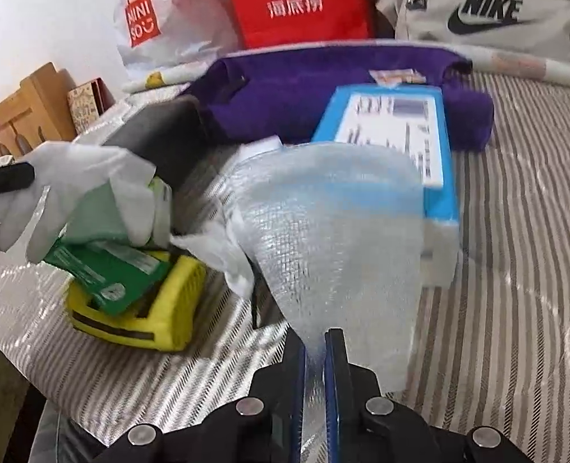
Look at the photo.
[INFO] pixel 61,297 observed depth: 10.1 inches
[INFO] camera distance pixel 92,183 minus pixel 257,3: -11.4 inches
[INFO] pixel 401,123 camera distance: 8.1 inches
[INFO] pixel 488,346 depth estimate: 6.0 inches
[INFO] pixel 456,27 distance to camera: 15.3 inches
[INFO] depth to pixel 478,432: 2.3 inches
